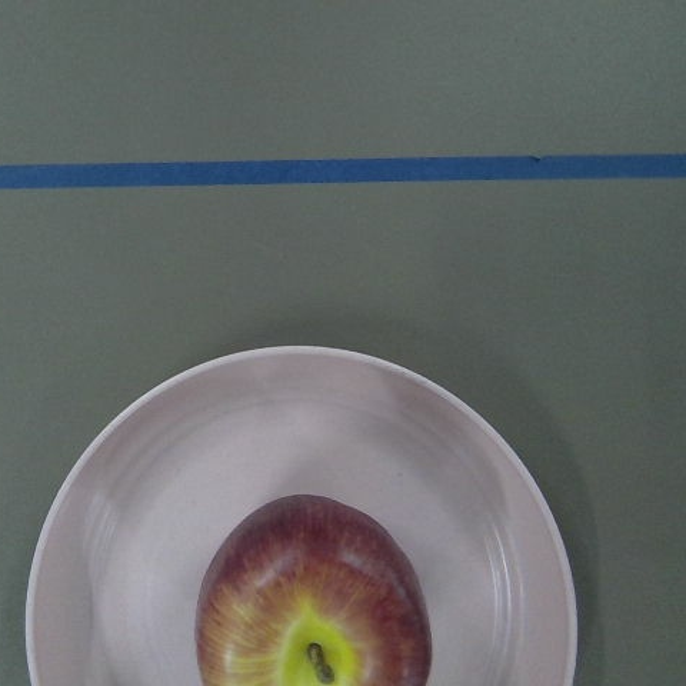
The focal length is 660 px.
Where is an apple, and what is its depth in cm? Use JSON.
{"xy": [309, 600], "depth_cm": 19.7}
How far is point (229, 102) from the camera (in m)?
0.28
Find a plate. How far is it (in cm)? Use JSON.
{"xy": [252, 428], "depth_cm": 26.8}
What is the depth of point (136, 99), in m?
0.28
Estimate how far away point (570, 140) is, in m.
0.28
